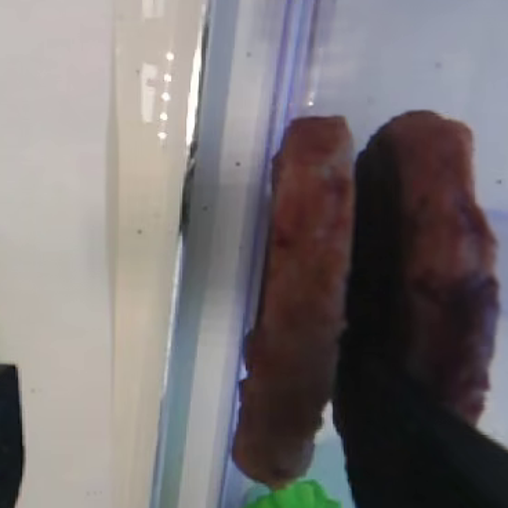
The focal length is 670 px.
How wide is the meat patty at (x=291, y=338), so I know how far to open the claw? 0.016 meters
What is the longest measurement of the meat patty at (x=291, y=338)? 0.081 meters
